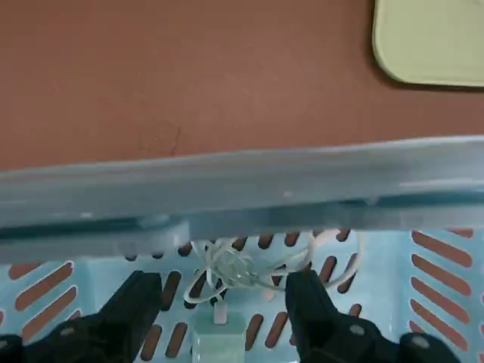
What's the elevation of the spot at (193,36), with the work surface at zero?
About 0.000 m.

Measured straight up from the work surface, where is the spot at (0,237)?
About 0.175 m.

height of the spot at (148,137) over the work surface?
About 0.000 m.

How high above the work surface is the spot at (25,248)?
About 0.174 m.

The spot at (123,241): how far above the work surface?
About 0.175 m.

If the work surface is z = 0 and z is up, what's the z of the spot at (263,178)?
About 0.177 m.

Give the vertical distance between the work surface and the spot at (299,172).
About 0.177 m.

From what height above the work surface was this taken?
About 0.232 m.

